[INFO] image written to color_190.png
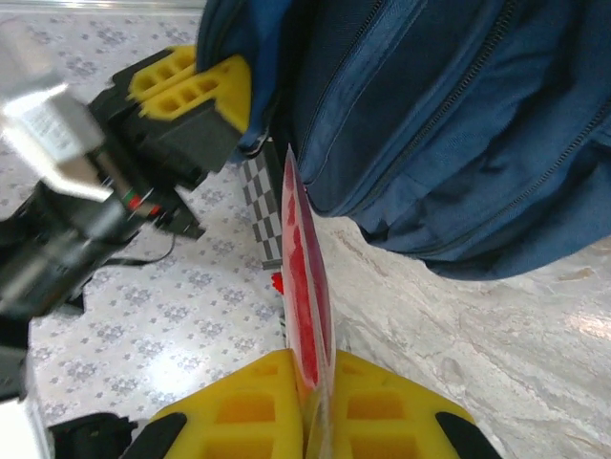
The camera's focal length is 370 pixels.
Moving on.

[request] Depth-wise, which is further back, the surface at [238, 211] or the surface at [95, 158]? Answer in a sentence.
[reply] Comparing how far the surface at [238, 211] and the surface at [95, 158] are from the camera, the farther is the surface at [238, 211].
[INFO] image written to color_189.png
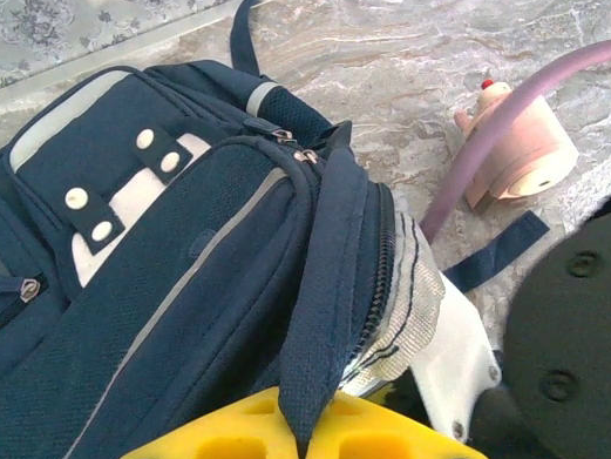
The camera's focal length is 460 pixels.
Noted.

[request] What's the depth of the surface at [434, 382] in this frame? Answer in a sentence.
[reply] The estimated depth of the surface at [434, 382] from the camera is 163 mm.
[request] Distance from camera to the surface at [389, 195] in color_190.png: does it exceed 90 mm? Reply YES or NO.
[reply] YES
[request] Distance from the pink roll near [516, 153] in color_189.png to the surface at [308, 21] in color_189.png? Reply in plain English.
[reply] Straight-line distance, the surface at [308, 21] in color_189.png to the pink roll near [516, 153] in color_189.png: 263 mm.
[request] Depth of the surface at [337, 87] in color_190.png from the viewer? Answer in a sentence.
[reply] The camera sees the surface at [337, 87] in color_190.png at a depth of 192 mm.
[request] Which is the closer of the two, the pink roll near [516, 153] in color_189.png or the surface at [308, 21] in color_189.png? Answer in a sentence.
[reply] Of the pink roll near [516, 153] in color_189.png and the surface at [308, 21] in color_189.png, nearest the camera position is the pink roll near [516, 153] in color_189.png.
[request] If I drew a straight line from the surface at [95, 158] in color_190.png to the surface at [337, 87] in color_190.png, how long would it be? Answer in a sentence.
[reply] Going straight from the surface at [95, 158] in color_190.png to the surface at [337, 87] in color_190.png covers 132 mm.
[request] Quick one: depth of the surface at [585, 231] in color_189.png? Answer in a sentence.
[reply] The surface at [585, 231] in color_189.png lies at roughly 103 mm from the camera.
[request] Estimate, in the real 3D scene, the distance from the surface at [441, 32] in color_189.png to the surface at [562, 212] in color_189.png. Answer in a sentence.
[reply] Going straight from the surface at [441, 32] in color_189.png to the surface at [562, 212] in color_189.png covers 219 mm.
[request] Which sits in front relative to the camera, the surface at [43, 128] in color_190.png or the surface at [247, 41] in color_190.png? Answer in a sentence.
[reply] Between the surface at [43, 128] in color_190.png and the surface at [247, 41] in color_190.png, the one closer to the camera is the surface at [43, 128] in color_190.png.
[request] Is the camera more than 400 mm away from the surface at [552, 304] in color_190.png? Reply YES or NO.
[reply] NO
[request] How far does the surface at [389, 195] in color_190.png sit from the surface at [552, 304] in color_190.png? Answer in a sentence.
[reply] The surface at [552, 304] in color_190.png and the surface at [389, 195] in color_190.png are 161 mm apart.
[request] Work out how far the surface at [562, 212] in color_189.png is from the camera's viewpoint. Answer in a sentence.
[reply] Seen from the camera, the surface at [562, 212] in color_189.png lies at a depth of 398 mm.
